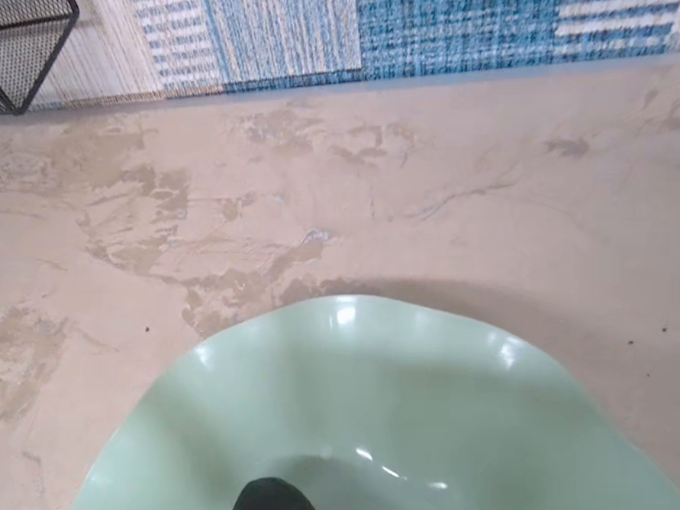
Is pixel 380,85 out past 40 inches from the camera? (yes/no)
no

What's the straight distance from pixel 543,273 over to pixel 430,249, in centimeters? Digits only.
6.1

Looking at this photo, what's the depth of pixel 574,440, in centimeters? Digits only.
20.5

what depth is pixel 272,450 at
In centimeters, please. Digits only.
25.4

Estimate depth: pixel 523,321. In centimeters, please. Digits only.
29.9

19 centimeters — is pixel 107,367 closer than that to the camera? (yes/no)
no

